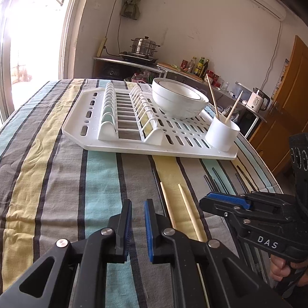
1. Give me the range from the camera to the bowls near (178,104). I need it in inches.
12.5 inches
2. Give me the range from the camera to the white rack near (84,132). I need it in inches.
8.8 inches
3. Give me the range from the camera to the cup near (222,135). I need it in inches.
11.5 inches
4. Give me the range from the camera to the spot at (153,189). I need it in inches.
7.6 inches
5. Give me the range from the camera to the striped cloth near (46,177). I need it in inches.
5.9 inches
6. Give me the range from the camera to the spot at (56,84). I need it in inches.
15.3 inches
